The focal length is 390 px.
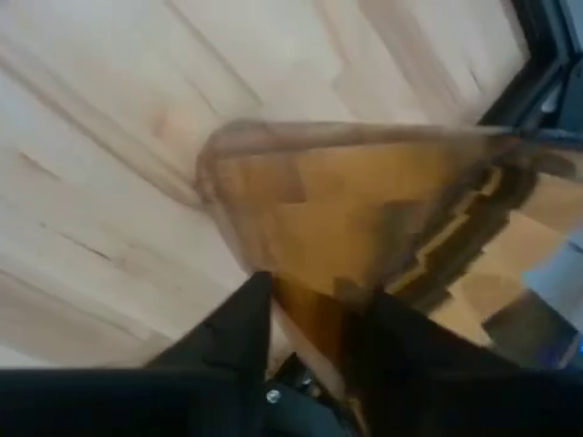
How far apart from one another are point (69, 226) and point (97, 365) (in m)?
0.083

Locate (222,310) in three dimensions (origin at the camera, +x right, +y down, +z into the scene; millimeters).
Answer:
(-14, 18, 78)

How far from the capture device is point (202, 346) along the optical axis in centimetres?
6.3

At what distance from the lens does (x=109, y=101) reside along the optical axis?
0.629ft

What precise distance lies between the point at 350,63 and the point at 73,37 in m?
0.148

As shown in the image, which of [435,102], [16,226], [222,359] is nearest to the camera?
[222,359]

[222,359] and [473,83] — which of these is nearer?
[222,359]

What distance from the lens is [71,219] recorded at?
7.75 inches

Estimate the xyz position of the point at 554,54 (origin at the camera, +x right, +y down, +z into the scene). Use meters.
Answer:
(0.181, -0.114, 0.281)

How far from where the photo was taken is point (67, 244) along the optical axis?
19.9cm

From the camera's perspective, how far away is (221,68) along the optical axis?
0.208 metres

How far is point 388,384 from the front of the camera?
73 millimetres

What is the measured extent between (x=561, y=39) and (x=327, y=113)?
18.2 centimetres

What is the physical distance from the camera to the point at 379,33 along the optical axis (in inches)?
9.23

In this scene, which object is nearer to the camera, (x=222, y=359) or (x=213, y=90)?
(x=222, y=359)

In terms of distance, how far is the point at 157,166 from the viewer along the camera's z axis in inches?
8.13

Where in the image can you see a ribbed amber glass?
(401, 208)

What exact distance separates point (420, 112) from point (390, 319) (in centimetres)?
21.0
